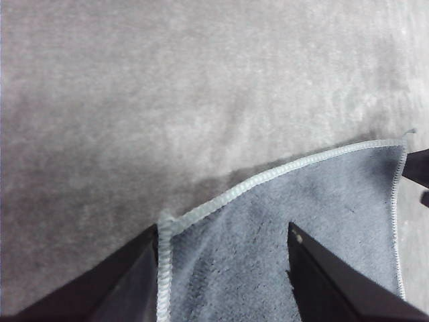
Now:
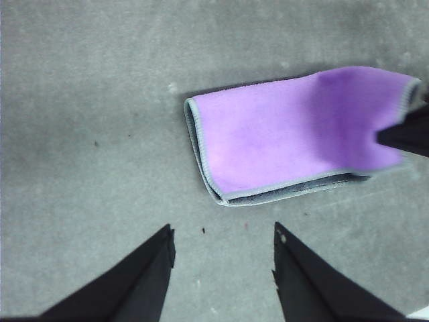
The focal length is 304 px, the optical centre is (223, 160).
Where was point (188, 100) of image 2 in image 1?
out of view
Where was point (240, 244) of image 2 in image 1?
out of view
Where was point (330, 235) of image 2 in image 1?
out of view
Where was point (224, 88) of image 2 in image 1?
out of view
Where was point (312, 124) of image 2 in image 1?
out of view
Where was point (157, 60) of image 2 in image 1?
out of view
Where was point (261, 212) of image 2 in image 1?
out of view
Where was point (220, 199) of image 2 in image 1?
out of view
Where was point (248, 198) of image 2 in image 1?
out of view
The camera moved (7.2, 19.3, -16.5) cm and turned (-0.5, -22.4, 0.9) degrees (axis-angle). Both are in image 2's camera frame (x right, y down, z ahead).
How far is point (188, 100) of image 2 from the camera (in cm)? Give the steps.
Same point in image 1: out of view, so can't triangulate
Estimated depth ≈ 27.5 cm
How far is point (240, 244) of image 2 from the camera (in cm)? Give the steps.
Same point in image 1: out of view, so can't triangulate
Estimated depth ≈ 30.3 cm
